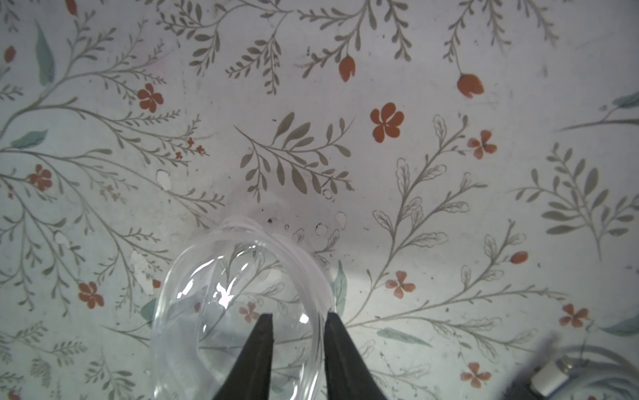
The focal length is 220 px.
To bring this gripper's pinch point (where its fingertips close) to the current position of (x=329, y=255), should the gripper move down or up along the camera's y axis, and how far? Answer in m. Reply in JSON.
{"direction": "up", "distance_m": 0.022}

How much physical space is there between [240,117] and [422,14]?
0.097 m

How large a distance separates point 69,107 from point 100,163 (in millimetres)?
35

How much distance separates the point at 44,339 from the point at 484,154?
0.296m

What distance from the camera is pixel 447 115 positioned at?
4.11 inches

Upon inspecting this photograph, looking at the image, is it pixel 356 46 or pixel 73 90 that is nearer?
pixel 356 46

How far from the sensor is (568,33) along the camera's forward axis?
9.4 cm

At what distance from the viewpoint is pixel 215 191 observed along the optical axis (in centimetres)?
12.5

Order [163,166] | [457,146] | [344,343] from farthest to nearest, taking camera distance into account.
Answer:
[163,166], [457,146], [344,343]

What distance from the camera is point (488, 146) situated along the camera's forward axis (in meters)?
0.104

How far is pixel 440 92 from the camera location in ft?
0.340

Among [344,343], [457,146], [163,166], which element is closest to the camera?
[344,343]

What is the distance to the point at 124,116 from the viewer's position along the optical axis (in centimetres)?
12.7

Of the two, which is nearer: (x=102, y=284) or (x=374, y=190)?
(x=374, y=190)

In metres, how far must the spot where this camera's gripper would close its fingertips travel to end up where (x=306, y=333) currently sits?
0.031

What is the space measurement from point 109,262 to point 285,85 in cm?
14.8

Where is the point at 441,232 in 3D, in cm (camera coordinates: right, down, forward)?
(6.9, 1.6, 11.1)

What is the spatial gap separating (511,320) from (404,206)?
7.6 centimetres

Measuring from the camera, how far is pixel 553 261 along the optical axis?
4.17 inches

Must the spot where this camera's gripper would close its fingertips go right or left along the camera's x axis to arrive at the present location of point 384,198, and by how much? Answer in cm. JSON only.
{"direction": "right", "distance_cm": 4.1}

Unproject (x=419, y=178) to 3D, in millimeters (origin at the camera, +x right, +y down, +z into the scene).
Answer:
(57, -9, 110)

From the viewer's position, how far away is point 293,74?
4.40 inches

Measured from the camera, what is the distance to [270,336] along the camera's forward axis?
0.082 meters

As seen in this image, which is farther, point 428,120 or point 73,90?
point 73,90

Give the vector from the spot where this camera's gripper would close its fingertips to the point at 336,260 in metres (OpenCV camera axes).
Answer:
(0.018, -0.019, 0.025)

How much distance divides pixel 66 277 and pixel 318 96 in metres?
0.194

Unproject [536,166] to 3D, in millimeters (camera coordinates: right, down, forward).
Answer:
(106, -14, 102)
